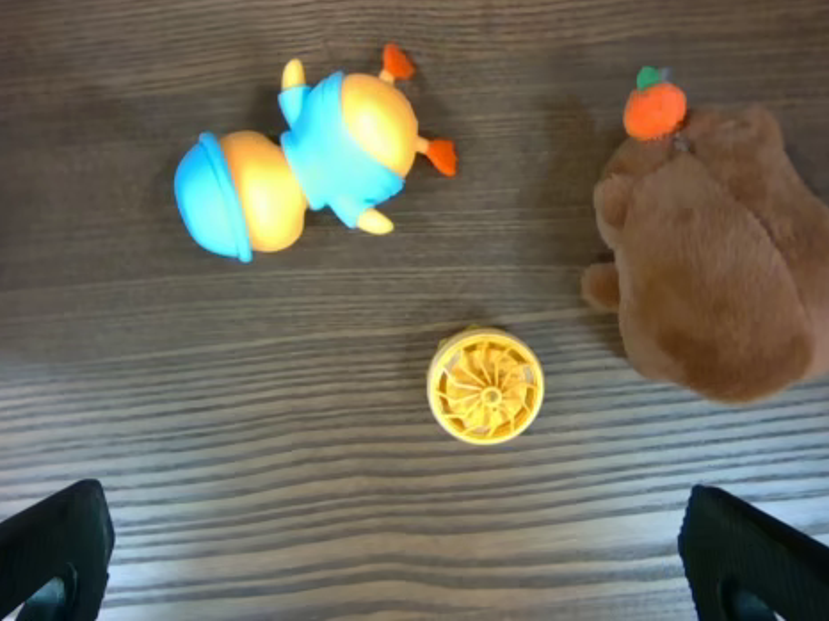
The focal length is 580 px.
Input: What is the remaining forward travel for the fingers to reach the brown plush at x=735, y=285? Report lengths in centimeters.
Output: About 10.2 centimetres, forward only.
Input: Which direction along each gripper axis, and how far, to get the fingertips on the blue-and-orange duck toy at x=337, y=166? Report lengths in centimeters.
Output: 2.6 centimetres left, 2.4 centimetres up and 15.4 centimetres forward to reach the blue-and-orange duck toy at x=337, y=166.
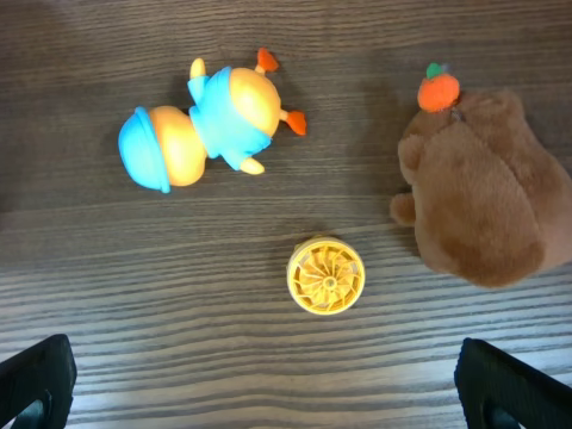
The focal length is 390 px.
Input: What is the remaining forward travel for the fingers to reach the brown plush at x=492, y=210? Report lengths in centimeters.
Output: About 10.2 centimetres, forward only.
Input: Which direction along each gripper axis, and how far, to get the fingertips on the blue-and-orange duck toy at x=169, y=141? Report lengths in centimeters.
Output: 5.8 centimetres left, 1.6 centimetres up and 15.1 centimetres forward to reach the blue-and-orange duck toy at x=169, y=141.
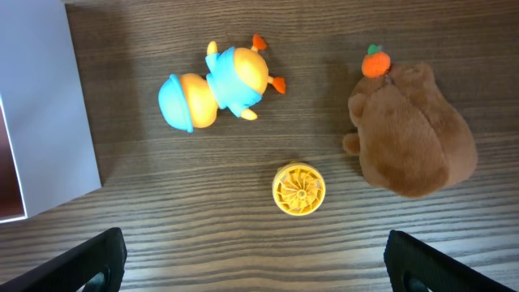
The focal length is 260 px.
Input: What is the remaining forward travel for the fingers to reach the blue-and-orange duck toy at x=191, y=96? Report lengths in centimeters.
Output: About 15.1 centimetres, forward only.
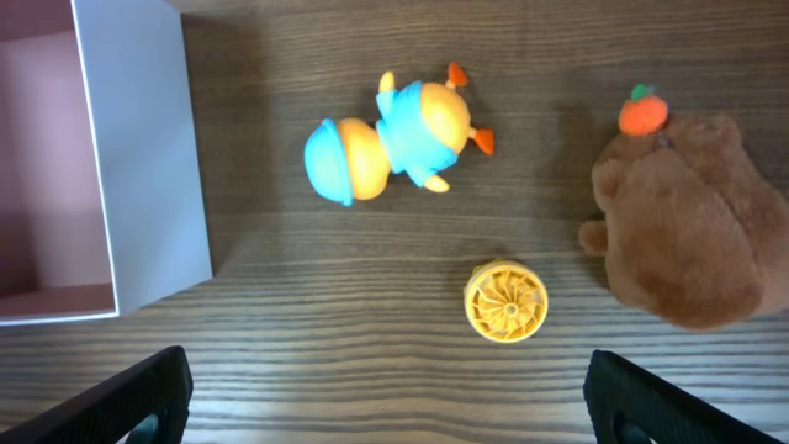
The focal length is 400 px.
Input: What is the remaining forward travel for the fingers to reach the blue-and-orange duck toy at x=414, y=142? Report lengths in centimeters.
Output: About 15.5 centimetres, forward only.
